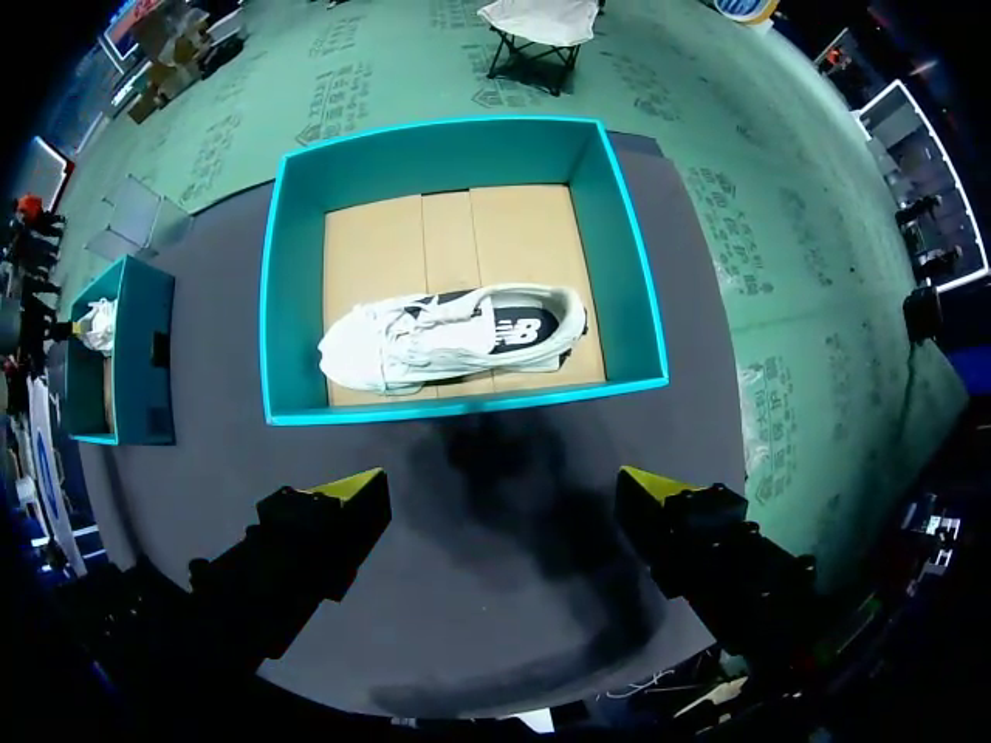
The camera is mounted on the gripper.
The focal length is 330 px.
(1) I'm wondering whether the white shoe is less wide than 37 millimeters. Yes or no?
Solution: No
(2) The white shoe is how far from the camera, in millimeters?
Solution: The distance from the camera to the white shoe comes out to 293 millimeters.
